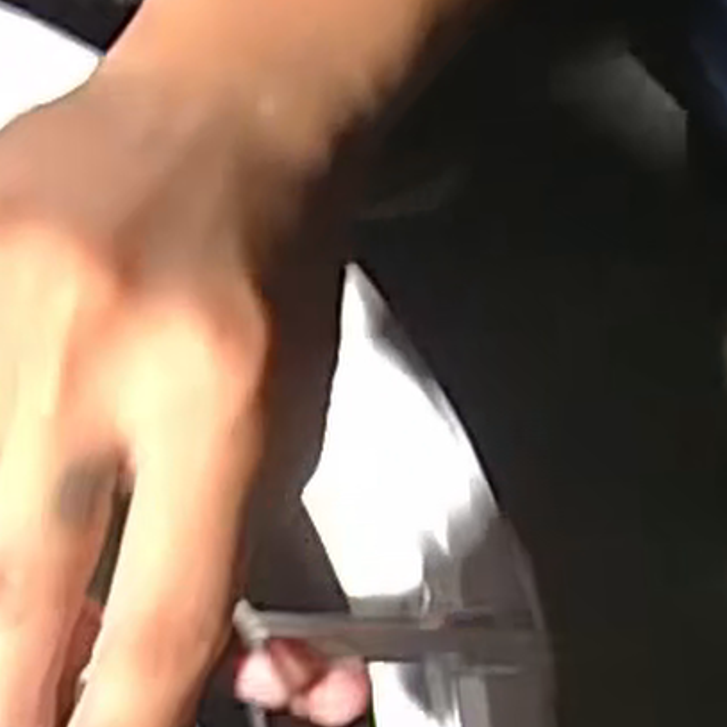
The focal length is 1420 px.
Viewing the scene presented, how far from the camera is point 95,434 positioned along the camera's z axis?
23.3cm

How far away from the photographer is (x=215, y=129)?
26.5 centimetres

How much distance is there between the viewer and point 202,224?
24.6cm

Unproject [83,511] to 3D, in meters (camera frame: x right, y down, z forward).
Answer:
(-0.047, 0.025, 0.237)

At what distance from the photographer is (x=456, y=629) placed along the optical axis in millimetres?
411

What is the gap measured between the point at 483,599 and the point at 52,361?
8.48 inches

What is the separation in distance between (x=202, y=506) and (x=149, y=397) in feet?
0.065

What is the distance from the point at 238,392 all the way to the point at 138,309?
0.021 metres

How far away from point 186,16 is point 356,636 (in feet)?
0.646

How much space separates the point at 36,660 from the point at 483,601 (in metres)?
0.192

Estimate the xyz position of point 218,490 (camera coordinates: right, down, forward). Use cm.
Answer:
(-2.4, 2.1, 23.1)

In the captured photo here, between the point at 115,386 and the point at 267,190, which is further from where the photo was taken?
the point at 267,190

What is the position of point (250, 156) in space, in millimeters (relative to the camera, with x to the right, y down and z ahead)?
(-21, -39, 266)

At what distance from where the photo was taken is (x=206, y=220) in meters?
0.248

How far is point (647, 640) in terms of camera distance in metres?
0.849

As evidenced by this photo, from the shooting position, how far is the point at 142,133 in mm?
267

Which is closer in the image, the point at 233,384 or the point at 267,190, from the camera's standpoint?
the point at 233,384

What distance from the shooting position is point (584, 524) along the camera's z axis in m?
0.884

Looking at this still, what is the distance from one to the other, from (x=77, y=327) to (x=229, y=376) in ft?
0.084

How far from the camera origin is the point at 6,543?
23.5 cm
